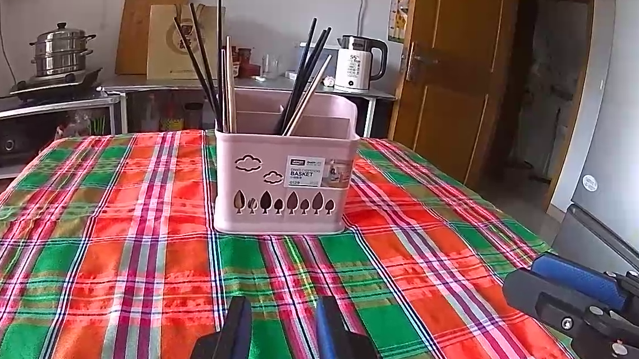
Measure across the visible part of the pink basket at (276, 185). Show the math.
Physical size ≈ 14.0 cm
Opposite edges: (216, 161), (353, 163)
Size in the image = sqrt((353 - 216)^2 + (163 - 161)^2) = 137 px
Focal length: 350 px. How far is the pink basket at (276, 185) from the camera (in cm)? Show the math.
Depth = focal length * physical size / size in the image = 350 * 14.0 / 137 = 35.8 cm
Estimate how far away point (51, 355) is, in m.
0.193
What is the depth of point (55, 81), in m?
1.015
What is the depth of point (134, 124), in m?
1.417
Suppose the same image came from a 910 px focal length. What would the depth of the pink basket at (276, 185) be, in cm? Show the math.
Depth = focal length * physical size / size in the image = 910 * 14.0 / 137 = 93.0 cm
